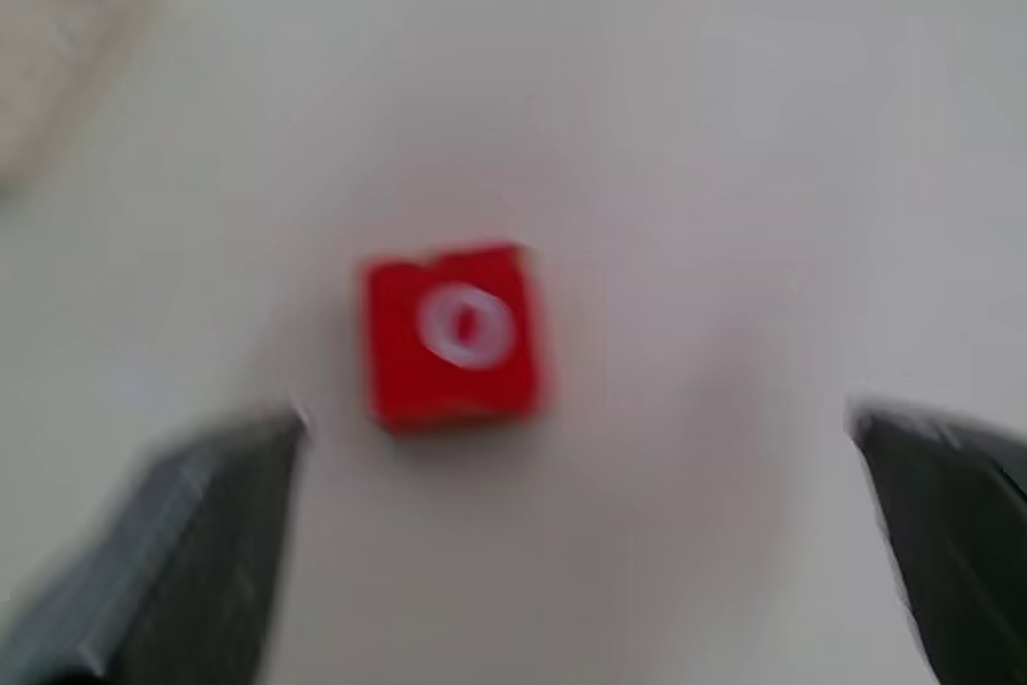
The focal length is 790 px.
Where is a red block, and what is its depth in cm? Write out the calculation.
Position in the image: (455, 337)
Edges: (368, 348), (535, 328)
Apparent size = sqrt((535 - 368)^2 + (348 - 328)^2) = 168 px
Real size: about 3.0 cm
Depth = focal length * real size / apparent size = 790 * 3.0 / 168 = 14.1 cm
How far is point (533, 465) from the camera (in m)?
0.144
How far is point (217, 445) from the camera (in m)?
0.078
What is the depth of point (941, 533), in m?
0.080
